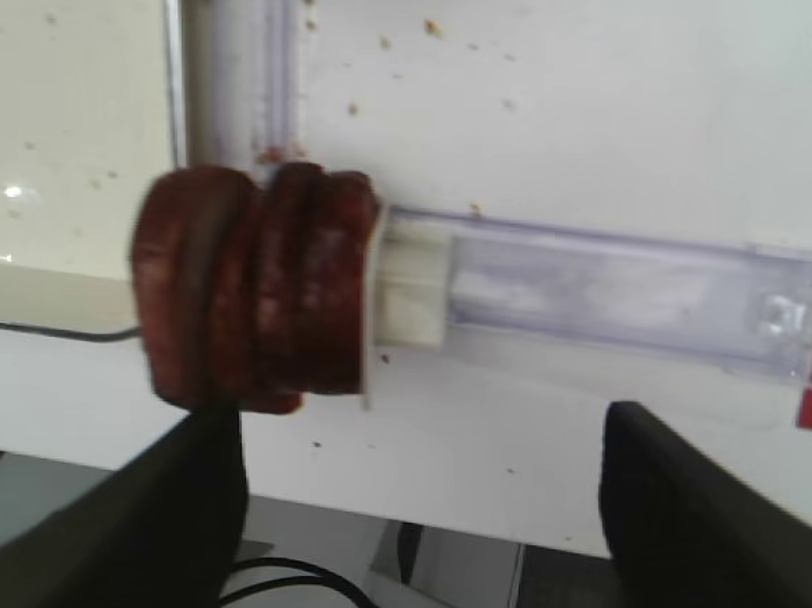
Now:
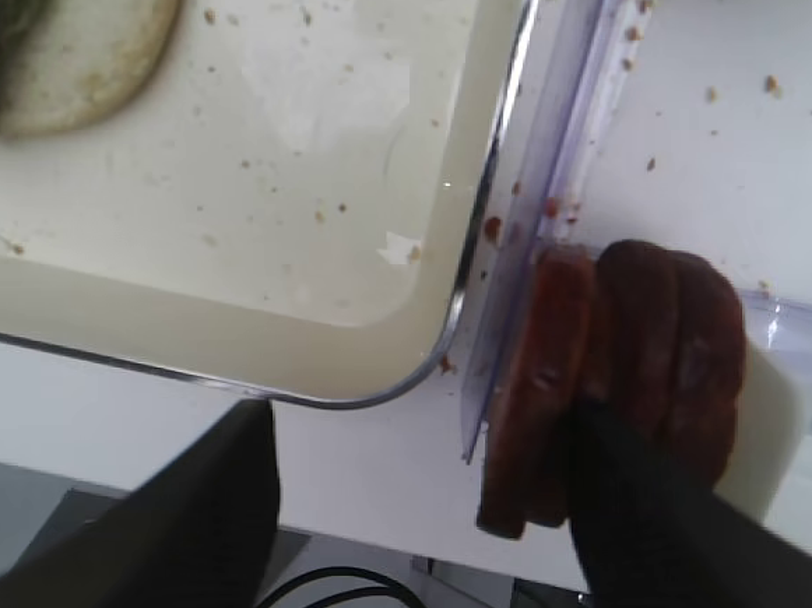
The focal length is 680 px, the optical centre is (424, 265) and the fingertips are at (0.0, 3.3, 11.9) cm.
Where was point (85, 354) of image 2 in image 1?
out of view
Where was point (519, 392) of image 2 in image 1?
[135, 267]
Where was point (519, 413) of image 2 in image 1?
[138, 284]
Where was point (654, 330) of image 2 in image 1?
[271, 217]
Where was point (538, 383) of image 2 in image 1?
[147, 258]
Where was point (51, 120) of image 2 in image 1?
out of view
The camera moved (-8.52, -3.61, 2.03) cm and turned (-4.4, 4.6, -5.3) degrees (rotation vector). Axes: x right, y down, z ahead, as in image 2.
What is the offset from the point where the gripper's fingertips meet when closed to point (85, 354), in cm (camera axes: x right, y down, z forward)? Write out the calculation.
Same point in image 1: out of view, so can't triangulate
Estimated depth: about 16.3 cm
Right of the camera = (x - centre x) * depth / focal length = (85 - 424) * 16.3 / 680 = -8.1 cm
Down from the camera = (y - centre y) * depth / focal length = (354 - 265) * 16.3 / 680 = 2.1 cm
Offset = (right, down, depth) - fingertips = (-8.1, 2.1, 16.3) - (0.0, 3.3, 11.9) = (-8.1, -1.2, 4.4) cm
Would the fingertips close on that exact spot? no
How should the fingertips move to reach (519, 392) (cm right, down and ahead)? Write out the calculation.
Same point in image 1: (135, 267)
Lens distortion: small
Without the rotation = (135, 267) rotated by (4.4, -4.6, 5.3) degrees = (70, 183)
Shift in x = 70 - 519 = -449 px
Pixels from centre = 70 - 424 = -354 px
Depth = (focal length * move right - pixels from centre * move ahead) / shift = (680 * (-8.52) - (-354) * 2.03) / (-449) = (-5793.6 - (-718.62)) / (-449) = -5074.98 / (-449) = 11.3 cm
Right of the camera = (x - centre x) * depth / focal length = (519 - 424) * 11.3 / 680 = 1.6 cm
Down from the camera = (y - centre y) * depth / focal length = (392 - 265) * 11.3 / 680 = 2.1 cm
Offset = (right, down, depth) - fingertips = (1.6, 2.1, 11.3) - (0.0, 3.3, 11.9) = (1.6, -1.2, -0.6) cm
Would the fingertips close on that exact spot? maybe
